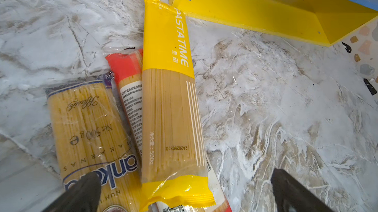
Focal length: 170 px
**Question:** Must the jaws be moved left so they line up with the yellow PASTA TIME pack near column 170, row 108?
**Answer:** Yes.

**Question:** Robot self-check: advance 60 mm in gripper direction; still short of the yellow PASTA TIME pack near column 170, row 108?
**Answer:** Yes.

